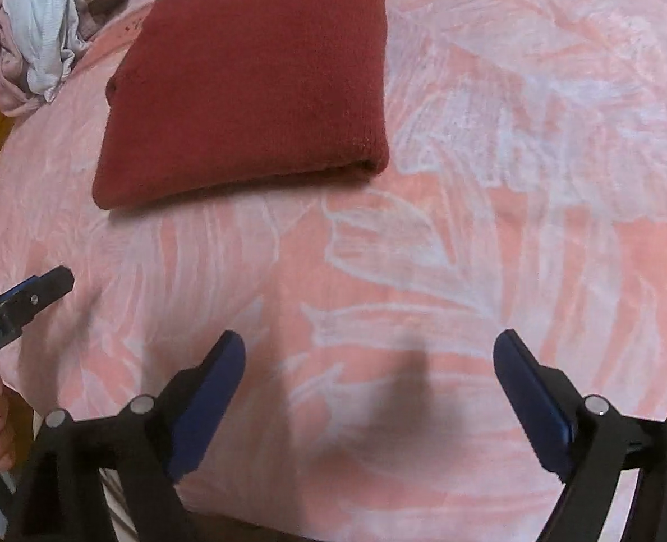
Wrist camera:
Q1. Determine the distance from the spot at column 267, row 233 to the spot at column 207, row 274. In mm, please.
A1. About 51 mm

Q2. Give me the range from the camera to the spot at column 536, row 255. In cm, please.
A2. About 15 cm

